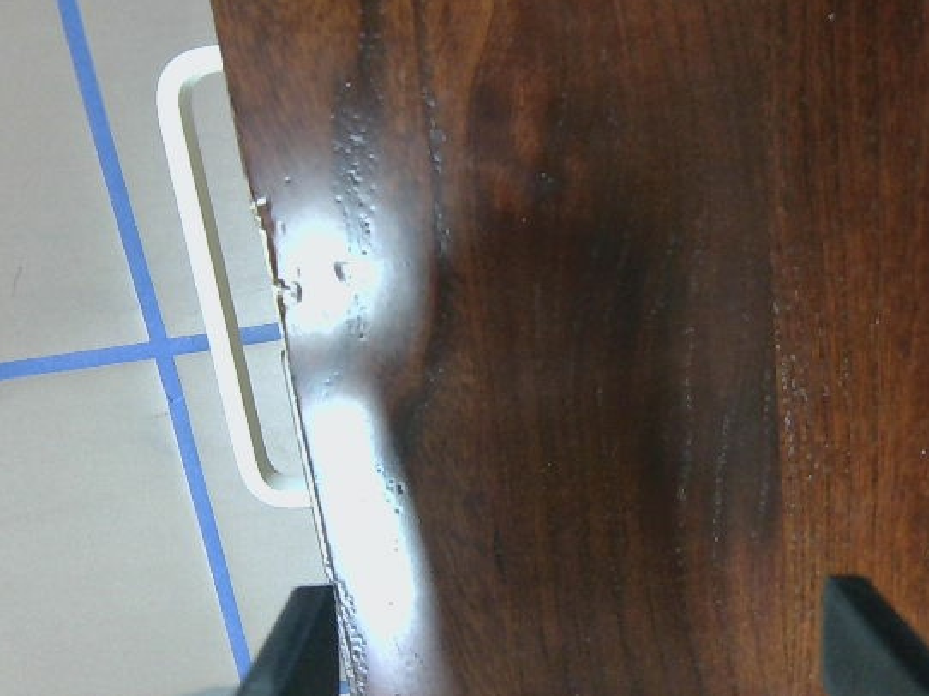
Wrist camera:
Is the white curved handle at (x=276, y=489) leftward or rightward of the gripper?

left

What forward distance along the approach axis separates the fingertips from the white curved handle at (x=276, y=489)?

roughly 0.138 m

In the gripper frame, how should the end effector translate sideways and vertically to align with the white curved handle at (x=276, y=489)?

left: 0.102 m, down: 0.025 m

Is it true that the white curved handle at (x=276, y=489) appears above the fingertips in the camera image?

yes

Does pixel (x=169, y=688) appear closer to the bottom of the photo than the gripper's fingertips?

yes

